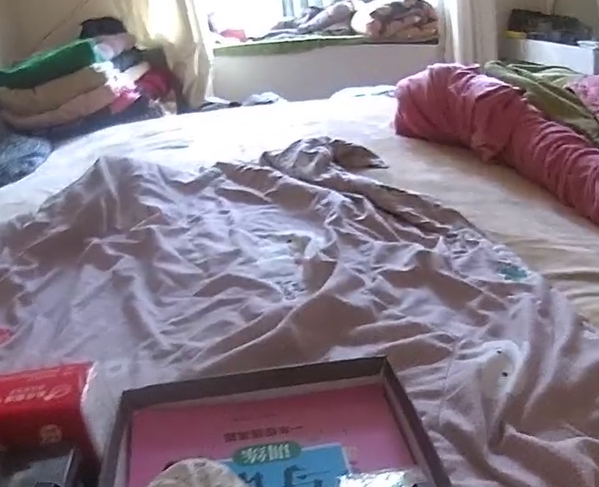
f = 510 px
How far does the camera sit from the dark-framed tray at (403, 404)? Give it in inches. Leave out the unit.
14.6
